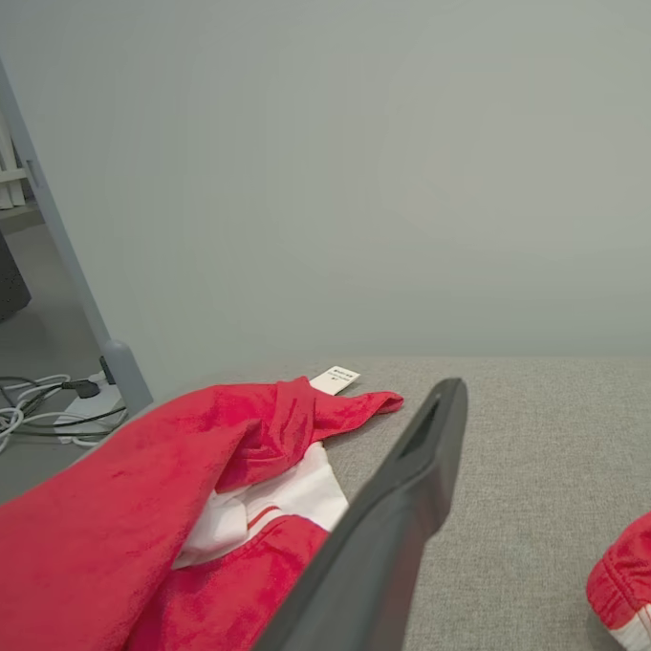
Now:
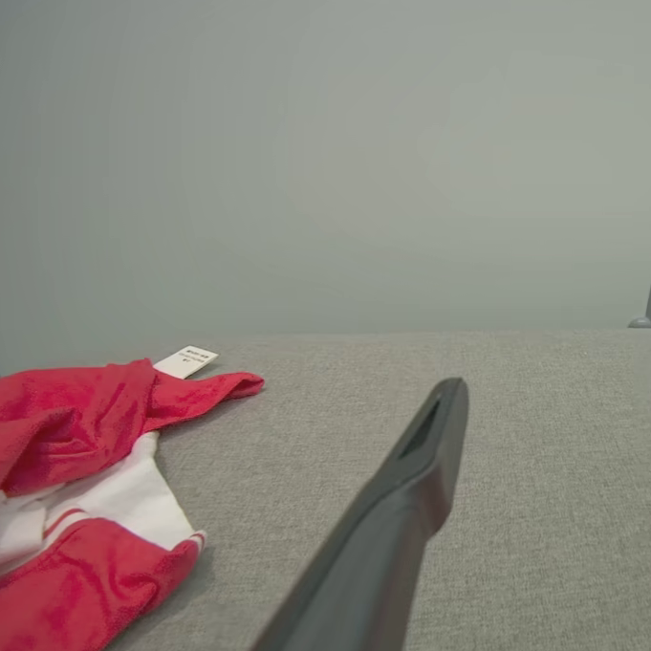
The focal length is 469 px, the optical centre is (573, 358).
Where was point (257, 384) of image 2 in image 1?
[398, 402]
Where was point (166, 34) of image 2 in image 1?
[308, 90]
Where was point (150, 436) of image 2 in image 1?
[319, 445]
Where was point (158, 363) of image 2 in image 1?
[312, 381]
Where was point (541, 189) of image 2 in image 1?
[631, 220]
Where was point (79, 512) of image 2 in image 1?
[277, 509]
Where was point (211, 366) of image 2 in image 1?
[354, 385]
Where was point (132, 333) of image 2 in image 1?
[262, 349]
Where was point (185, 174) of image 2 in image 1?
[317, 211]
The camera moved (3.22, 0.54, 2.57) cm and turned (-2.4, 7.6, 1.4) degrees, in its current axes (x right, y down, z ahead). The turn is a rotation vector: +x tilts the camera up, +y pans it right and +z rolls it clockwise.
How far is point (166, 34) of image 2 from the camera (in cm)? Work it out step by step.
Same point in image 1: (308, 90)
Lens distortion: too large to triangulate
Depth by eye ~ 46.5 cm
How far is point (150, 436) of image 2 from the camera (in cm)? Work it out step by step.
Same point in image 1: (319, 445)
Lens distortion: too large to triangulate
Depth by eye ~ 24.2 cm
